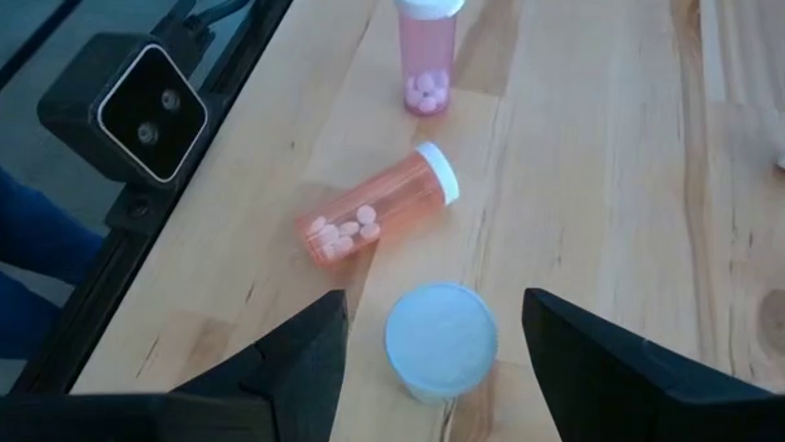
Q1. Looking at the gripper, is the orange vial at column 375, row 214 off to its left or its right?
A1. Left

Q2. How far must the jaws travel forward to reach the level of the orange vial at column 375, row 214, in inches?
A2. ~2.6 inches

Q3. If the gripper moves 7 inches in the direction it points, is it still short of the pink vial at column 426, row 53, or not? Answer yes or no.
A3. No

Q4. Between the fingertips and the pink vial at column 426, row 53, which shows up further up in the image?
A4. The pink vial at column 426, row 53

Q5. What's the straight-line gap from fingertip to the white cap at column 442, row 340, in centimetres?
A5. ~1.4 centimetres

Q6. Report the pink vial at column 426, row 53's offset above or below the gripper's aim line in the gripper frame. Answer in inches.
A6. Up: 2.5 inches

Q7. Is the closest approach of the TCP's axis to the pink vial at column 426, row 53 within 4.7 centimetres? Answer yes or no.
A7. No

